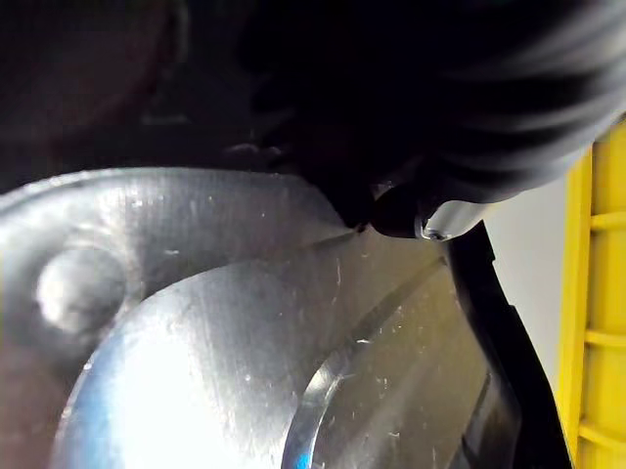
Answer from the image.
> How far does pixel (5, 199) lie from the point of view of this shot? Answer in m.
Roughly 0.078 m.
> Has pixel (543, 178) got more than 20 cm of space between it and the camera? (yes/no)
No
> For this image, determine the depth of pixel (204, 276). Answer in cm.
That's 8.8 cm.
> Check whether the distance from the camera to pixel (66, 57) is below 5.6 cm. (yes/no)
No
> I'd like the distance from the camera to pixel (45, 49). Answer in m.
Maybe 0.078 m.
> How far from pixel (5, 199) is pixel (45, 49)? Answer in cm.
Around 4.2 cm, point to point.
